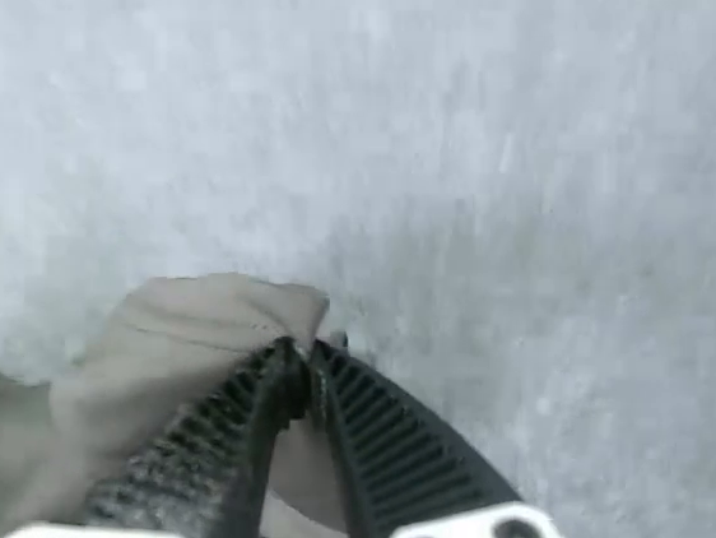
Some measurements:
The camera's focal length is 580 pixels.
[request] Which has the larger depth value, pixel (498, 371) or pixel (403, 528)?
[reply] That's pixel (498, 371).
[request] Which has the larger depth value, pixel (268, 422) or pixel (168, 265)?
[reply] That's pixel (168, 265).
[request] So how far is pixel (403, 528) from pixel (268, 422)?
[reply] It comes to 1.5 inches.
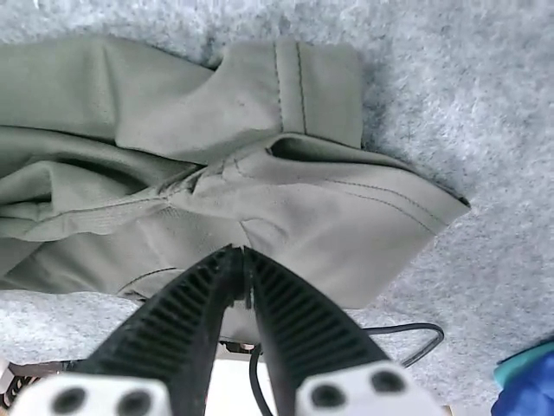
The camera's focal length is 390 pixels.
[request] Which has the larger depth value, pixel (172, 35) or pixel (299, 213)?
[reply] That's pixel (299, 213).
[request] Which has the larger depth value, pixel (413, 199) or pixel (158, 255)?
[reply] That's pixel (158, 255).
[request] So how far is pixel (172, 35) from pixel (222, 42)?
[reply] It comes to 0.7 inches.
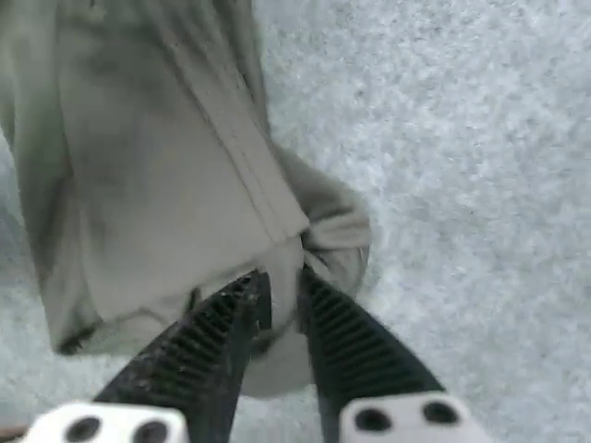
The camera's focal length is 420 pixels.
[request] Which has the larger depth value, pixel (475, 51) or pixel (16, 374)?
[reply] That's pixel (16, 374).
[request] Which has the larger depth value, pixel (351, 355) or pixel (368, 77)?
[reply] That's pixel (368, 77).
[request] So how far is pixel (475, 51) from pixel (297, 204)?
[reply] It comes to 4.4 inches.
